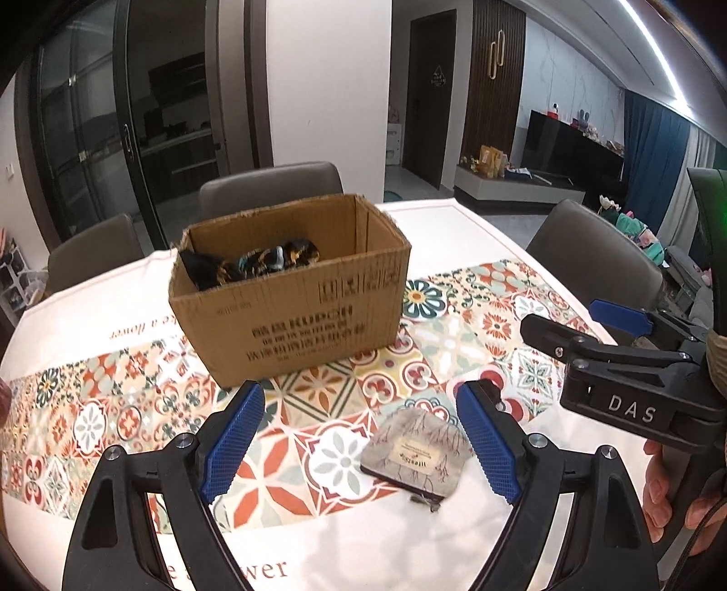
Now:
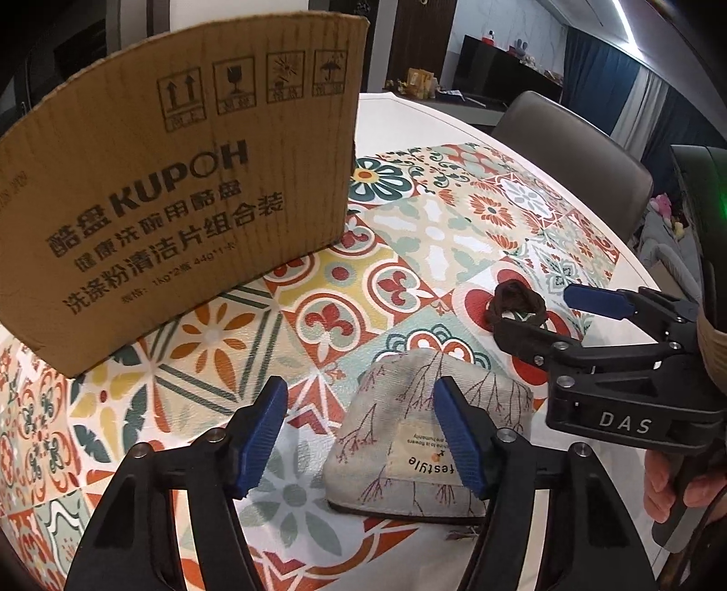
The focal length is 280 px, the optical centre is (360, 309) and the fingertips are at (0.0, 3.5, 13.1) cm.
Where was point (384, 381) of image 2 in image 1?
[396, 417]
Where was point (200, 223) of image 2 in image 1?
[326, 335]
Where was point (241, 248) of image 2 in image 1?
[342, 345]
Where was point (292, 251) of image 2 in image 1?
[366, 347]
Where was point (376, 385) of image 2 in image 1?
[393, 418]
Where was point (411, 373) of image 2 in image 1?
[409, 416]
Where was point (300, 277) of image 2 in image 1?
[368, 362]
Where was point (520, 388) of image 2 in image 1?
[460, 433]
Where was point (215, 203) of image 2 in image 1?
[334, 327]
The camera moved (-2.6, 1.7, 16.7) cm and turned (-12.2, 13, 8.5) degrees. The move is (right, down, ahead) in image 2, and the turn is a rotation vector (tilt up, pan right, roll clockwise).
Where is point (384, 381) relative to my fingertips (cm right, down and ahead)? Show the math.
In image 1: (396, 417)
Lens distortion: too large to triangulate
Estimated depth ~ 11.9 cm
Right of the camera = (x - centre x) * depth / focal length = (384 - 360) * 11.9 / 280 = 1.0 cm
Down from the camera = (y - centre y) * depth / focal length = (381 - 309) * 11.9 / 280 = 3.1 cm
From the fingertips = (right, down, depth) - fingertips = (1.0, 3.1, 11.9) - (0.0, 3.5, 13.1) = (1.0, -0.4, -1.2) cm
Between the fingers? yes
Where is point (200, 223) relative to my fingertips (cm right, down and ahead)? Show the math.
In image 1: (326, 335)
Lens distortion: too large to triangulate
Estimated depth ~ 11.4 cm
Right of the camera ~ -7.7 cm
Down from the camera ~ -4.1 cm
From the fingertips = (right, down, depth) - fingertips = (-7.7, -4.1, 11.4) - (0.0, 3.5, 13.1) = (-7.7, -7.6, -1.7) cm
Between the fingers? no
